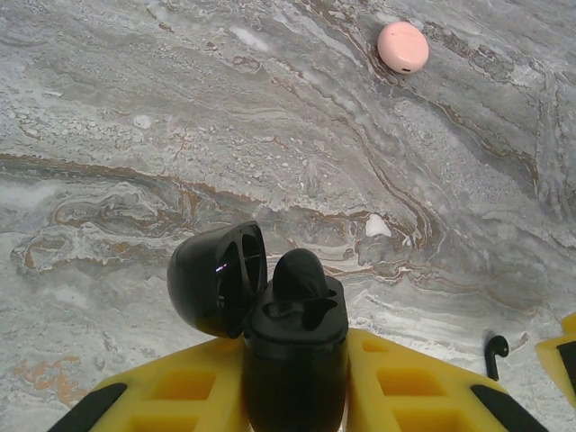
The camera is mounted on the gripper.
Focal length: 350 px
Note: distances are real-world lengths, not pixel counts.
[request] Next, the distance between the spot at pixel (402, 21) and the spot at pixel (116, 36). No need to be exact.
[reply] 11 inches
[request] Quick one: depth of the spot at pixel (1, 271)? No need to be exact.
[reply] 7 inches
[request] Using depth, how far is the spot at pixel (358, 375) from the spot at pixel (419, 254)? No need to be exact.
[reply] 9 inches
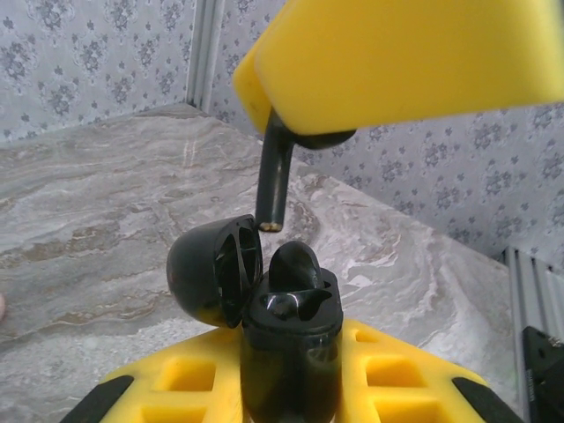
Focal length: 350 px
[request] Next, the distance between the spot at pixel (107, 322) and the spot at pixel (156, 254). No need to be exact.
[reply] 4 inches
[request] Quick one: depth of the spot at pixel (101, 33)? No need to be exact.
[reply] 22 inches
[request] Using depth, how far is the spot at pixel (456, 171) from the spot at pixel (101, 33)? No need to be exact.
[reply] 26 inches
